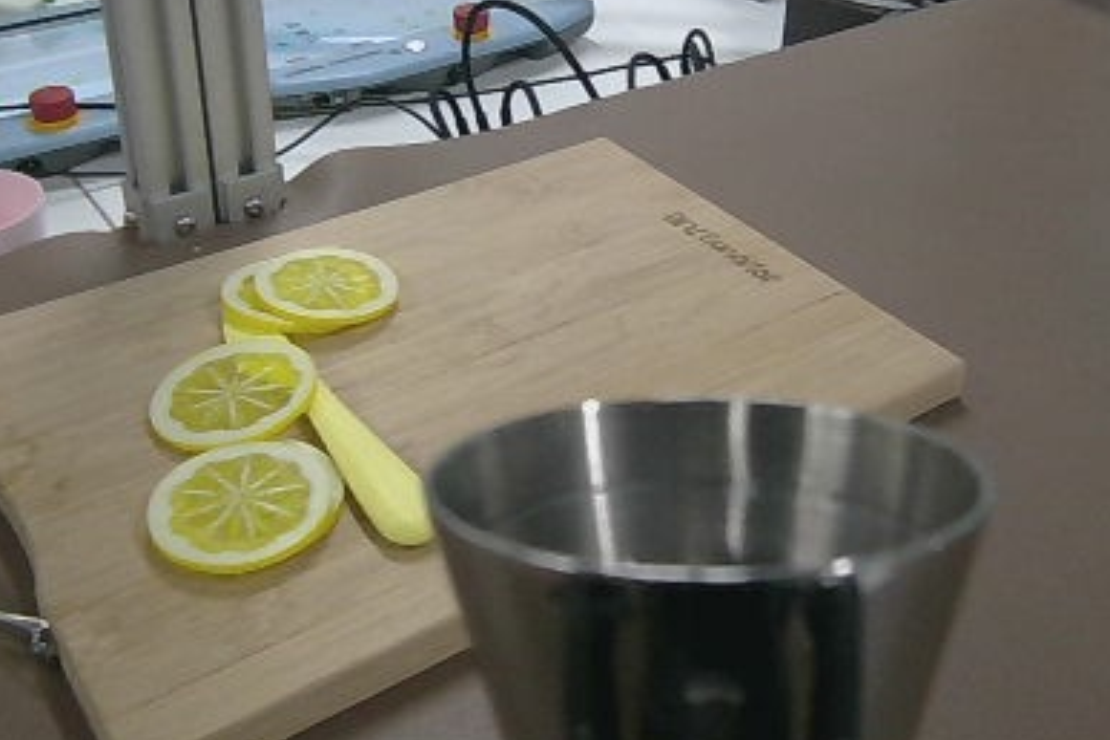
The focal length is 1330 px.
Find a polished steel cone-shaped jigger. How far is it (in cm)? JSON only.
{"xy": [709, 589], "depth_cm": 13.6}
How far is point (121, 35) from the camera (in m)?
0.556
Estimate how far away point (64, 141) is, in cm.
85.4
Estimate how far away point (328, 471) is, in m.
0.439
